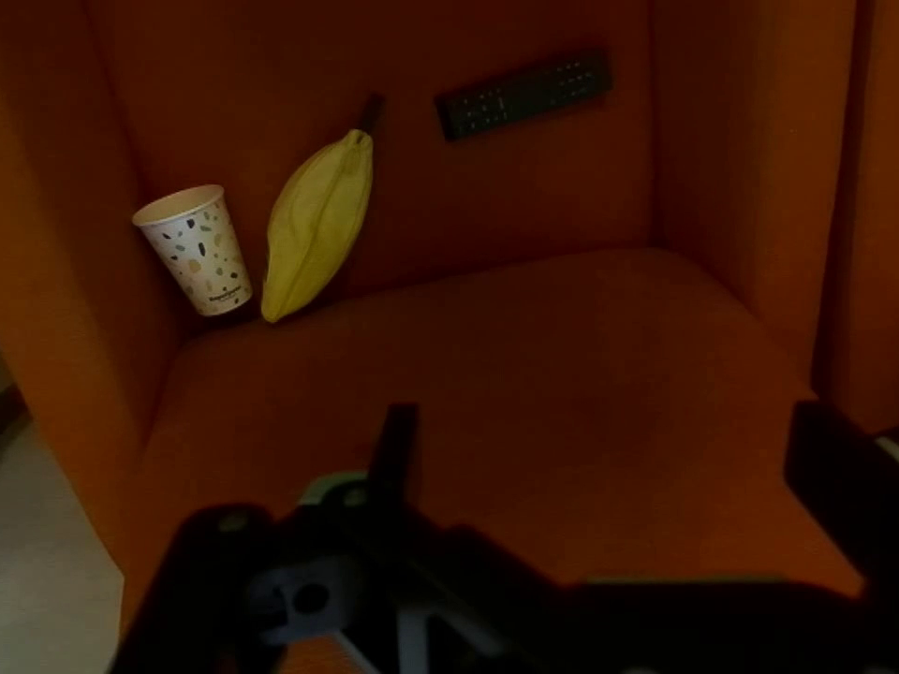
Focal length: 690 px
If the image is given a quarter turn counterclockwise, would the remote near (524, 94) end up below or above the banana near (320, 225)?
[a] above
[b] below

a

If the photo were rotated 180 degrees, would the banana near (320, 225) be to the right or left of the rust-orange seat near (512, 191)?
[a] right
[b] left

a

